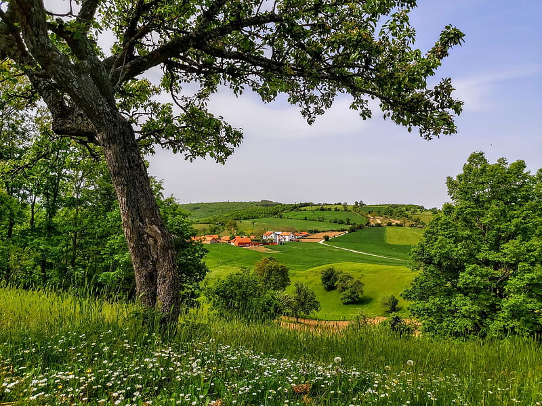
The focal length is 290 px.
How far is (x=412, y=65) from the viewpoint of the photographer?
16.5ft

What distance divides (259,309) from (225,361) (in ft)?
12.7

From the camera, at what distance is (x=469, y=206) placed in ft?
80.5

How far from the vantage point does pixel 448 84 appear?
17.9 feet

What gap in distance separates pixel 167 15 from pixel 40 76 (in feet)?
9.78

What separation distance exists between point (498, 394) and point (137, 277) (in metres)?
5.23

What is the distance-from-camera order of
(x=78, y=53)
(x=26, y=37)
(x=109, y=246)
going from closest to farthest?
(x=26, y=37)
(x=78, y=53)
(x=109, y=246)

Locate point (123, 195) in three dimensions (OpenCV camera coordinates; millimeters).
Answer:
(-2564, -136, 5113)

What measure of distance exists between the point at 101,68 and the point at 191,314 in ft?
18.1

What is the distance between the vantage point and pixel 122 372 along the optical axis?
3123mm

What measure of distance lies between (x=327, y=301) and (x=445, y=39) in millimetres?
65077

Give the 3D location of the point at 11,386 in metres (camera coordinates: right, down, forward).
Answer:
(-2.21, 1.56, 2.50)

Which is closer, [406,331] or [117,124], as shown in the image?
[117,124]

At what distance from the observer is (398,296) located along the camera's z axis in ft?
179

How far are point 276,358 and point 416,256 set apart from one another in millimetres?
26560

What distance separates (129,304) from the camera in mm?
5621

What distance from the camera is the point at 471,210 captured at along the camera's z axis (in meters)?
24.1

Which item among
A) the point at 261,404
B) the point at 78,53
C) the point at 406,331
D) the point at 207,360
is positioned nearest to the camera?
the point at 261,404

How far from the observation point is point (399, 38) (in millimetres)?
5023

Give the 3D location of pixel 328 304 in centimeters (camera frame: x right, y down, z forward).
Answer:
(1256, 2196, 6372)

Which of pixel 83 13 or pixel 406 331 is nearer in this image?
pixel 83 13

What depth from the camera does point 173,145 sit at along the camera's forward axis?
322 inches

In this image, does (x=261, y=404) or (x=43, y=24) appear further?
(x=43, y=24)
